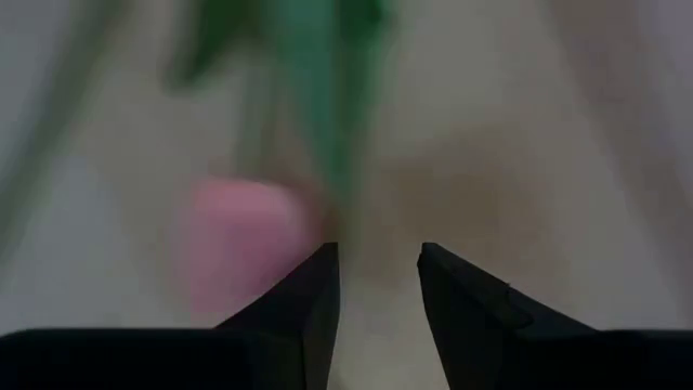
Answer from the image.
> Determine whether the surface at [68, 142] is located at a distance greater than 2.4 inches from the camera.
yep
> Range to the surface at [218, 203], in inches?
4.7 inches
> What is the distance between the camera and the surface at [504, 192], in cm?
11.6 centimeters
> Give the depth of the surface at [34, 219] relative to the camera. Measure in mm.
121 millimeters
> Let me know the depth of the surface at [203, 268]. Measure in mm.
123 millimeters
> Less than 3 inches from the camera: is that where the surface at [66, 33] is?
nope
